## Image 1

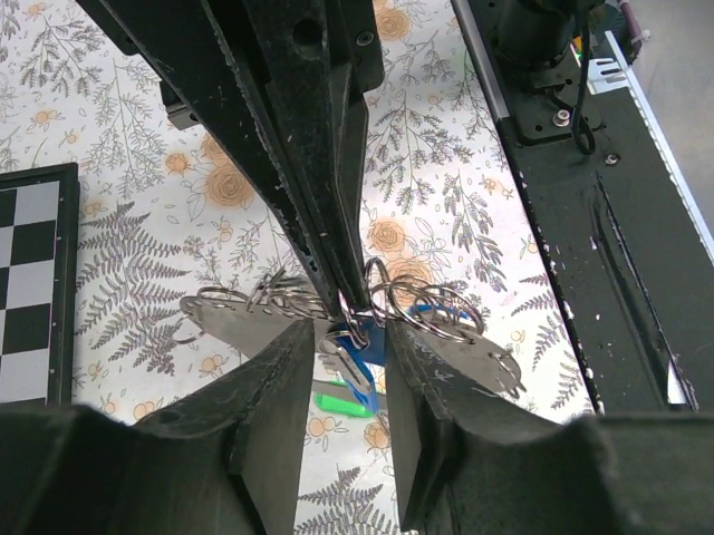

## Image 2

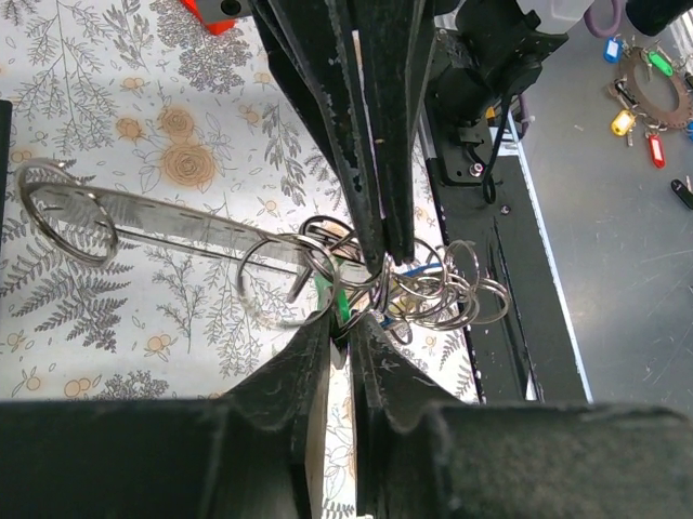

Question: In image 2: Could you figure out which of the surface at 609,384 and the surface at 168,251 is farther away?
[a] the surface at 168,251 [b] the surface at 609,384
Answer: [b]

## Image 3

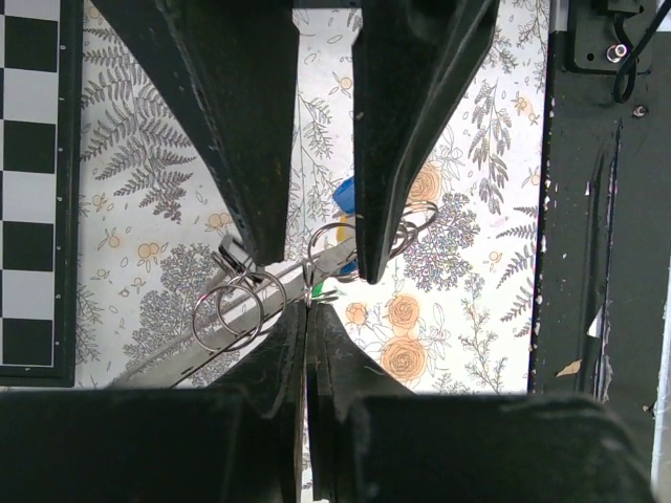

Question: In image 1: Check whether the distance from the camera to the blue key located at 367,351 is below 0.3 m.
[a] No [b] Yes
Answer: [b]

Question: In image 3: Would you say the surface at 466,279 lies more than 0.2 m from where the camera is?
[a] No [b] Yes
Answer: [b]

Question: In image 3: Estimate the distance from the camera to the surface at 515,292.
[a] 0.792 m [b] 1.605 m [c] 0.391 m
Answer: [c]

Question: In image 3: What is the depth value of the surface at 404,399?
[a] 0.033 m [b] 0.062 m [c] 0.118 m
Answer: [a]

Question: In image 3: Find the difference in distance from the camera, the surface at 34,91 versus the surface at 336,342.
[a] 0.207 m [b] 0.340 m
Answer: [a]

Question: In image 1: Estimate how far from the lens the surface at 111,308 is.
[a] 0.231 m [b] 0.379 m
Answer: [b]

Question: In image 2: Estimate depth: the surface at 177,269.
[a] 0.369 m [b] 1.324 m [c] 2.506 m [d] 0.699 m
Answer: [a]

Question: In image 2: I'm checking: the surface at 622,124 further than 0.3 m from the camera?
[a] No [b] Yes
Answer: [b]

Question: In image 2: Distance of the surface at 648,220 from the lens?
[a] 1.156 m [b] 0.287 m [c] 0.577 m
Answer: [c]

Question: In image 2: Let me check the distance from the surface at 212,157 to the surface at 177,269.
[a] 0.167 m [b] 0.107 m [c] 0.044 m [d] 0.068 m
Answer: [b]

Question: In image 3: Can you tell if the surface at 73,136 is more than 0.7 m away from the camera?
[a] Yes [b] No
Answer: [b]

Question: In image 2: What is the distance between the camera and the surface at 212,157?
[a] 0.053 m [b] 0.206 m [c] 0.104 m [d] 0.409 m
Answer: [d]

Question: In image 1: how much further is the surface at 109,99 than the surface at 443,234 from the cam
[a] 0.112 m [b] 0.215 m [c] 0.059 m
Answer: [c]

